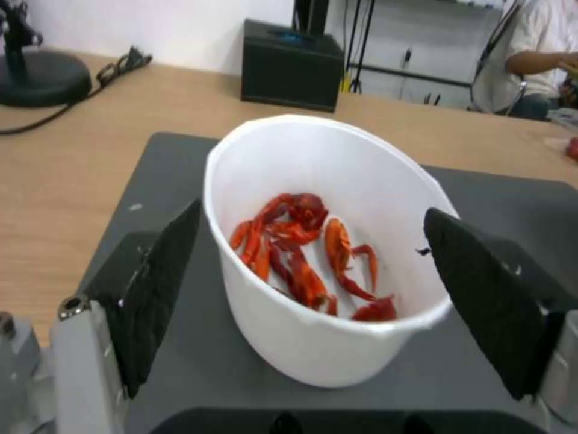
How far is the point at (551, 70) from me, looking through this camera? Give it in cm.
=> 166.7
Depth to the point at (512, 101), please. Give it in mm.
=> 1809
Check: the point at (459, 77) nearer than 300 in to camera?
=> yes
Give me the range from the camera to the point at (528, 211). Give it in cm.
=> 49.2
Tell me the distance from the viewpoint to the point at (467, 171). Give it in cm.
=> 54.5
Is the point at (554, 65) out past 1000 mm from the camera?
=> yes
